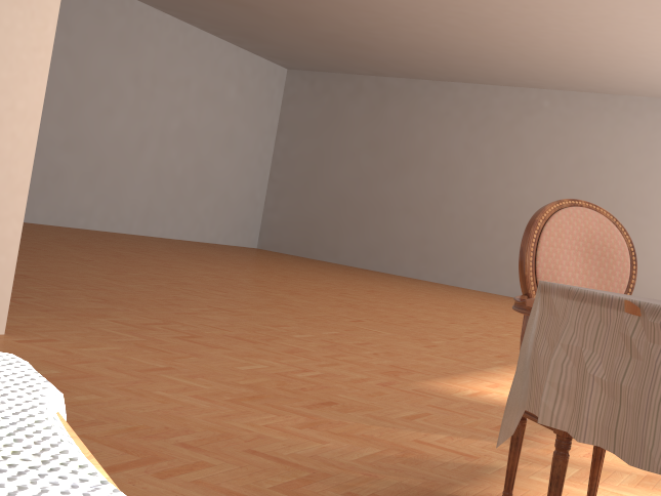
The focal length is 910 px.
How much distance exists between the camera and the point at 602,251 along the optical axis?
274 cm

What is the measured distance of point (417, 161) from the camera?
18.3m

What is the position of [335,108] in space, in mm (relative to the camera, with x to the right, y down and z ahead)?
(109, -2980, 19302)

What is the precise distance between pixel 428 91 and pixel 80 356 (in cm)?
1521

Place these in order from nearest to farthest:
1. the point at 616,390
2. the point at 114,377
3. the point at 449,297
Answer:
the point at 616,390 < the point at 114,377 < the point at 449,297

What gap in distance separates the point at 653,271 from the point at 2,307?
553 inches

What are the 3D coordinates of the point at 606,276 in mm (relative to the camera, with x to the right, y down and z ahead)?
(827, 84, 2731)

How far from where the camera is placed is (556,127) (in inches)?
672

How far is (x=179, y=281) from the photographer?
27.4ft

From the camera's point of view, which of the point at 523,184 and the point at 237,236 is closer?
the point at 523,184

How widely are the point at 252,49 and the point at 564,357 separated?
16969 millimetres

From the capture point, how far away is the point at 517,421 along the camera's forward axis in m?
2.12

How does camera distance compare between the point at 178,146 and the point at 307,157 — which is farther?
the point at 307,157

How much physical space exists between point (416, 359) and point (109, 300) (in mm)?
2040

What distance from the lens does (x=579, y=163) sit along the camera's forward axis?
16840 millimetres

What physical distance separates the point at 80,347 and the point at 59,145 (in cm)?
1107

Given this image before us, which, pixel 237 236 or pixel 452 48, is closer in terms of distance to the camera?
pixel 452 48

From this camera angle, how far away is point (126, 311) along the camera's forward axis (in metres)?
5.60

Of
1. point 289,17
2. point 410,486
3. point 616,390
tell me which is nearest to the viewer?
point 616,390

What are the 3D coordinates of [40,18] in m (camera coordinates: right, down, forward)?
(-1.27, -1.00, 3.95)

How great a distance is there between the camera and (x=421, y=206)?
18248mm

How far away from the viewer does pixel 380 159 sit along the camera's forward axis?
18741 mm

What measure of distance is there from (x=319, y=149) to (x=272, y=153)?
116 cm
